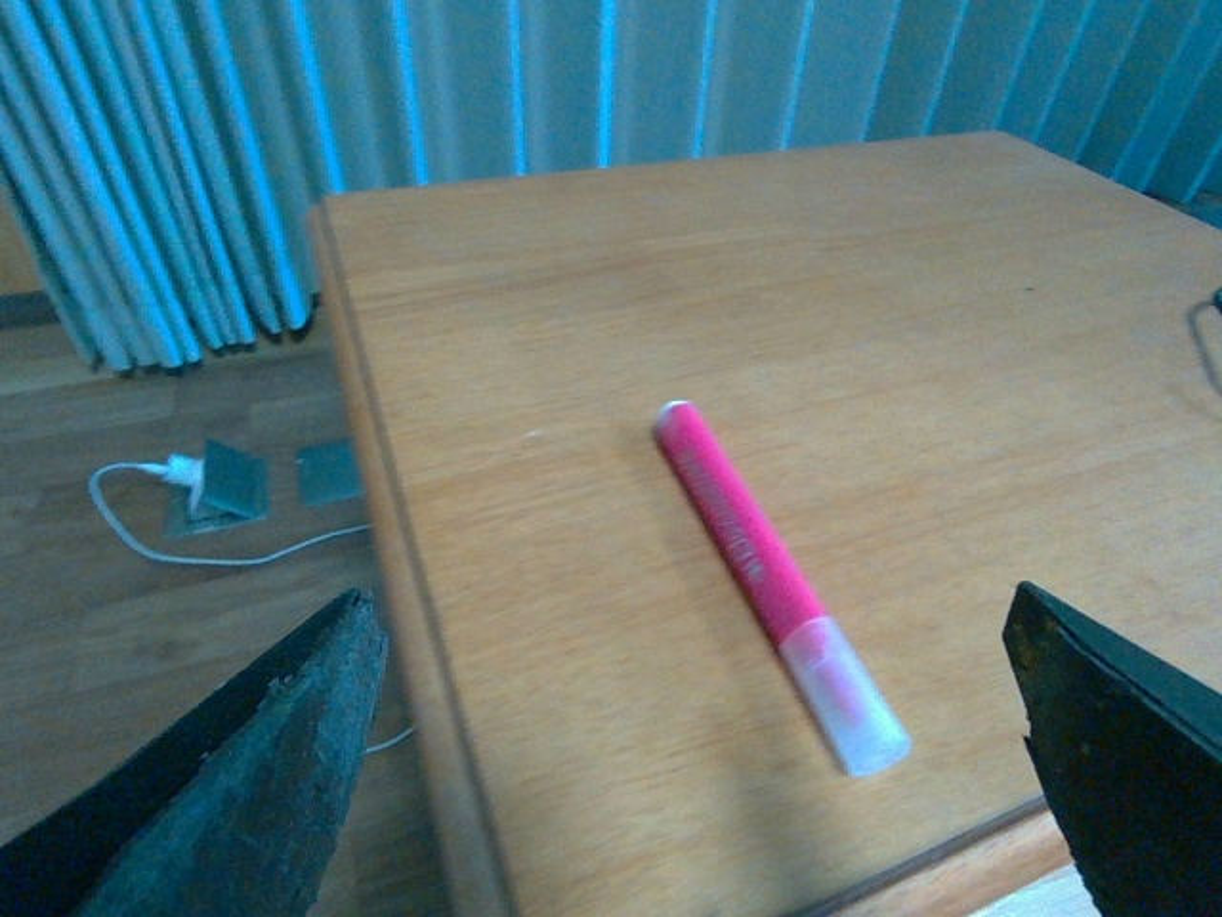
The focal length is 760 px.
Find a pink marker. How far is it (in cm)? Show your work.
Pixel: (764, 574)
Endpoints: (751, 603), (801, 571)
Size in the image = √((801 - 751)² + (603 - 571)²) = 59 px
Actual size ≈ 1.6 cm
Depth = focal length × actual size / size in the image = 760 × 1.6 / 59 = 20.6 cm
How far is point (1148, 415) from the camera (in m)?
0.30
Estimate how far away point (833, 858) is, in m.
0.17
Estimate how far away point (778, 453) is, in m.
0.27
